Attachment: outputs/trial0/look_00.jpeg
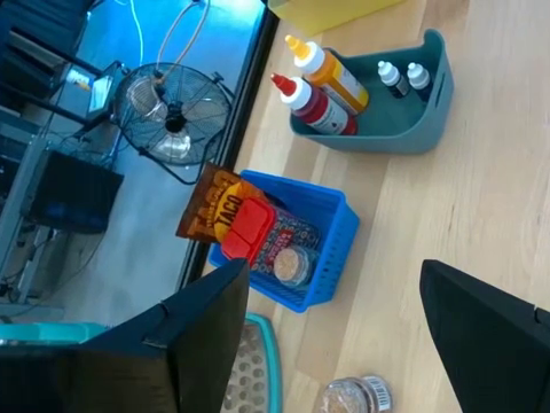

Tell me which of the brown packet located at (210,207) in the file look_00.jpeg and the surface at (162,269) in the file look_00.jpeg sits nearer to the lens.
the brown packet located at (210,207) in the file look_00.jpeg
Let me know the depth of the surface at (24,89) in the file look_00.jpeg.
3365 millimetres
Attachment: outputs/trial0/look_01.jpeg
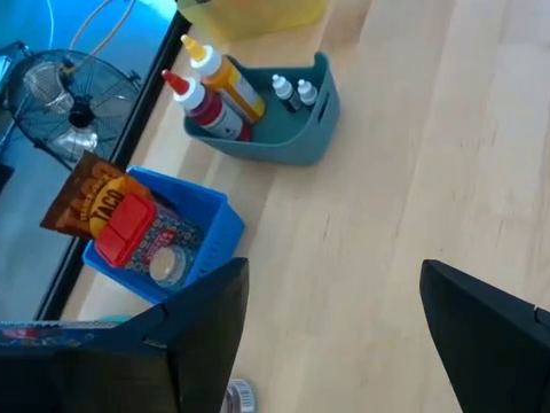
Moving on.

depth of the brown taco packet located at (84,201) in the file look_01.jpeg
357 millimetres
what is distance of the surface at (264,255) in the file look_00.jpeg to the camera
355 millimetres
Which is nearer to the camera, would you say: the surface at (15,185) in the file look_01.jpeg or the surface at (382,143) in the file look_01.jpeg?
the surface at (382,143) in the file look_01.jpeg
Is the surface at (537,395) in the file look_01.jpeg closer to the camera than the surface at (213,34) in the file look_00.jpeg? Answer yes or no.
yes
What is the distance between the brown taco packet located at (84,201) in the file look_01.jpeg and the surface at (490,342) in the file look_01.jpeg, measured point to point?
363 millimetres
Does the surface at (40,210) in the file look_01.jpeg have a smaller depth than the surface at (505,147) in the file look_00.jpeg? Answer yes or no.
no
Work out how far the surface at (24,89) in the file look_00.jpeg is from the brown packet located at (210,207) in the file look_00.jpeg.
3801 millimetres
